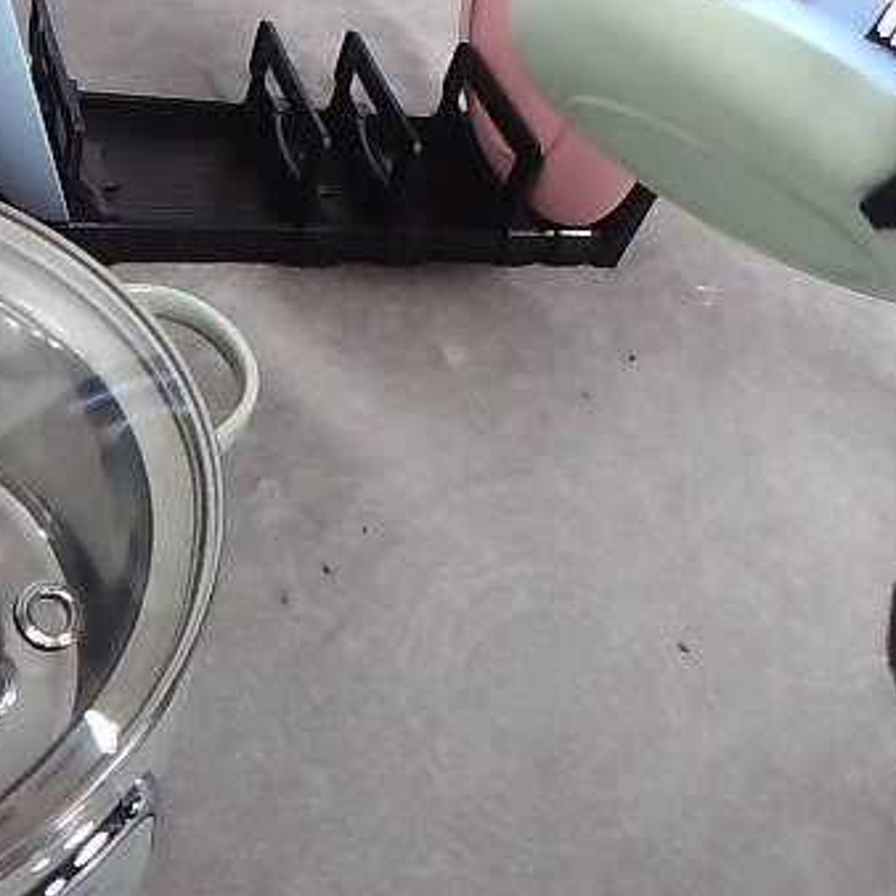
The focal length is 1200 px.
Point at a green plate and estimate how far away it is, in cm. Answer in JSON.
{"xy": [740, 123], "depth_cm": 33.7}
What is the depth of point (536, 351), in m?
0.658
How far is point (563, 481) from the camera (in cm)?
59.0
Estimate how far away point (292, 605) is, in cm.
48.4
